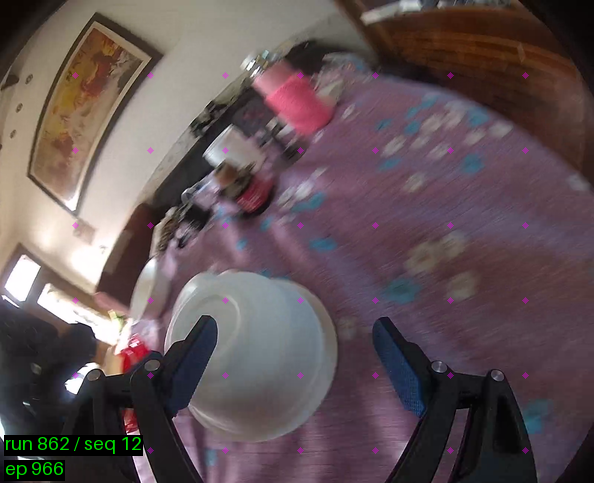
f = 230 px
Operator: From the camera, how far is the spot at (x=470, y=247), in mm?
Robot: 123
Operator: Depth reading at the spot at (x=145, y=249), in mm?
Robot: 1560
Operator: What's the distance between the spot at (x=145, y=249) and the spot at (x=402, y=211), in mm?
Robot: 1889
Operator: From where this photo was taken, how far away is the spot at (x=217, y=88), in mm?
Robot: 1263
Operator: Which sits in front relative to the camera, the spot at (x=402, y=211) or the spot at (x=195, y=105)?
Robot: spot at (x=402, y=211)
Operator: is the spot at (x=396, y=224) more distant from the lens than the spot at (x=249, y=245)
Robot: No
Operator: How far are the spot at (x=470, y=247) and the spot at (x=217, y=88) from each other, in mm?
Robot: 1797
